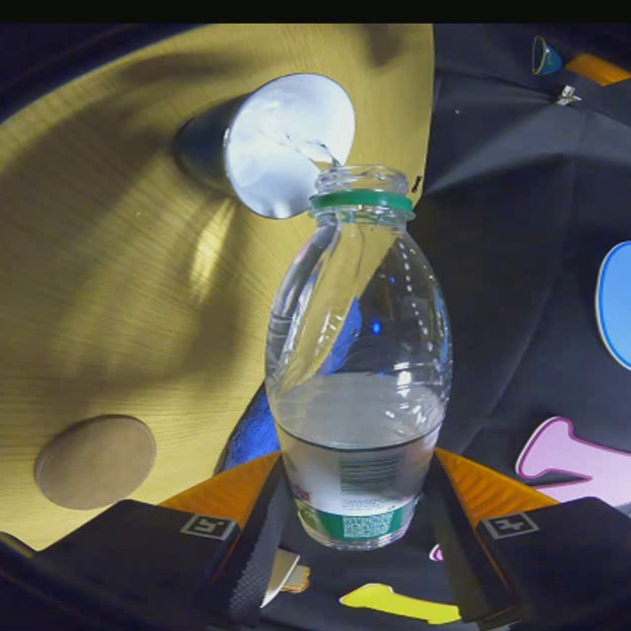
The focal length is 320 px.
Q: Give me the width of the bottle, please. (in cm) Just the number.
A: 6
